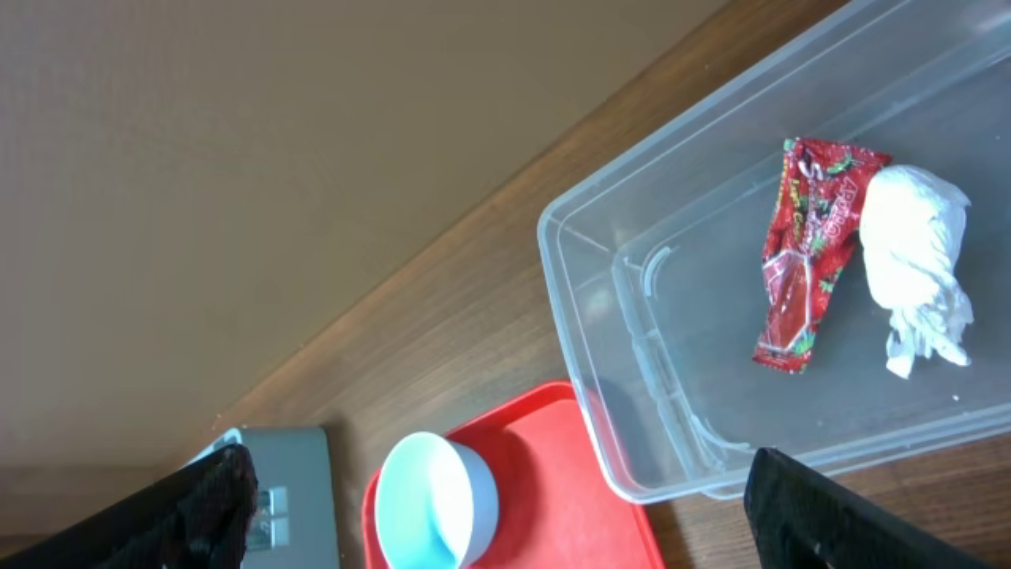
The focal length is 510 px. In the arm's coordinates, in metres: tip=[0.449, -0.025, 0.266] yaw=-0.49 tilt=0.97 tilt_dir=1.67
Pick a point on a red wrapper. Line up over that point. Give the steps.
Red wrapper: pixel (830, 168)
Spot straight below the gripper: (798, 462)
Offset right in the image ≈ 0.049 m
Offset up in the image ≈ 0.162 m
Image right, in the arm's axes = (cos(yaw), sin(yaw)) = (cos(-0.49), sin(-0.49)) = (0.882, -0.471)
Image up, in the arm's axes = (-sin(yaw), cos(yaw)) = (0.471, 0.882)
Move = offset right × image right + offset up × image up = 0.049 × (0.882, -0.471) + 0.162 × (0.471, 0.882) = (0.120, 0.120) m
Target = tip + move = (0.449, -0.025) + (0.120, 0.120) = (0.569, 0.095) m
Distance to move = √(0.120² + 0.120²) = 0.170 m
Lined up to begin with (within 0.02 m)? 0.170 ≥ 0.02, so no
